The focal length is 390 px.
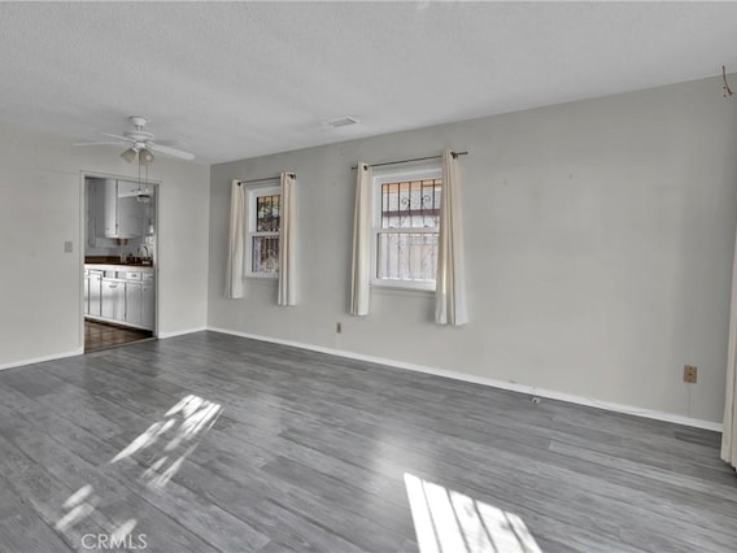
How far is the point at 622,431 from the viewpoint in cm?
264

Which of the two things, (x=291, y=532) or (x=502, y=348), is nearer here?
(x=291, y=532)

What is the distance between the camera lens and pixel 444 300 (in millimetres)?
3639

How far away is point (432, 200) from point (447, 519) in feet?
9.50

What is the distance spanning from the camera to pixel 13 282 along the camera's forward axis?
409cm

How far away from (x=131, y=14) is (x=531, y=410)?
3.64m

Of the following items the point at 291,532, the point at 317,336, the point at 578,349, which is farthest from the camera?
the point at 317,336

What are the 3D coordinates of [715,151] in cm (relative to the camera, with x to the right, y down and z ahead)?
(243, -88, 263)

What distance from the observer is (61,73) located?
2.84 metres

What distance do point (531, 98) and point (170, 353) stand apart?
4551 millimetres

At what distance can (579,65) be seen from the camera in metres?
2.56

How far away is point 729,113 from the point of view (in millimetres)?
2585

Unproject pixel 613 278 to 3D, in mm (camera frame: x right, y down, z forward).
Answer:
(1937, 15, 2999)

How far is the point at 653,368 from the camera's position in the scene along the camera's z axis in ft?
9.37

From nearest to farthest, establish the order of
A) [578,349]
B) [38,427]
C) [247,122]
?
[38,427] → [578,349] → [247,122]

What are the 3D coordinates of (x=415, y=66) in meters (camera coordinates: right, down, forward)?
(0.33, -1.43, 2.64)

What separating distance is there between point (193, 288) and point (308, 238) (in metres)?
2.16

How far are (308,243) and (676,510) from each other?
4.04m

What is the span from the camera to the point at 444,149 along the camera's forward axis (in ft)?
12.4

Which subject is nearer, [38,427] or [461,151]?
[38,427]

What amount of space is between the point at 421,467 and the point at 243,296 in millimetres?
3966

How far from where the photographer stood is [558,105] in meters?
3.21

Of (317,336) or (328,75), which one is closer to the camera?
(328,75)
